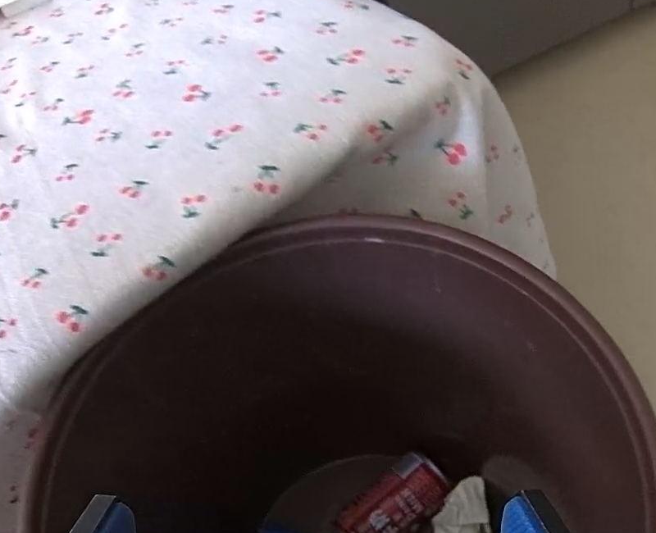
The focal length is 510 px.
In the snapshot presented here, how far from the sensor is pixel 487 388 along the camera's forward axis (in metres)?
0.301

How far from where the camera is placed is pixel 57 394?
22.5 centimetres

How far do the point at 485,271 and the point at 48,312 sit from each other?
0.181 meters

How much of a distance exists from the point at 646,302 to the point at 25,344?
0.502 m

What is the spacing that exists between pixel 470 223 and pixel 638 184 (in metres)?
0.370

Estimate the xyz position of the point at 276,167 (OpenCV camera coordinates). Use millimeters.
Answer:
(-21, -42, 245)

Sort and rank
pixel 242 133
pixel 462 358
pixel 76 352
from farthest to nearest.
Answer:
pixel 462 358 → pixel 242 133 → pixel 76 352

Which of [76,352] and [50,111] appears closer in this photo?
[76,352]

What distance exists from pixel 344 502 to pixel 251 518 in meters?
0.078

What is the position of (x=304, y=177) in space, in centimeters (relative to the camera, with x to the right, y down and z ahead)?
(-1.0, -3.8, 24.8)

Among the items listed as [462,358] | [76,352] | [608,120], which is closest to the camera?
[76,352]

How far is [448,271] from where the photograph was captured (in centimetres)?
25.8

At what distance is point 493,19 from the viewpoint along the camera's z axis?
555 mm

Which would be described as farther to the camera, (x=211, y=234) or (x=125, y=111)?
(x=125, y=111)

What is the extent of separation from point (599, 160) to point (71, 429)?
0.572 m

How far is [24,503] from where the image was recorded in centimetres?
20.4

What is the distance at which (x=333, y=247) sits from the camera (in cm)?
26.1

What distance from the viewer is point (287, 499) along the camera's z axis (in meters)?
0.455

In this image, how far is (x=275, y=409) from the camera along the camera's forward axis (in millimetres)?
355

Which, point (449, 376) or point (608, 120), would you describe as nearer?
point (449, 376)

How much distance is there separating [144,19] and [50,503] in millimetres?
289

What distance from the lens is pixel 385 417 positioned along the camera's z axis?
15.85 inches

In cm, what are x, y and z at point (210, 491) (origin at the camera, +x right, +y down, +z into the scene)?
(-7.6, 14.3, 35.4)
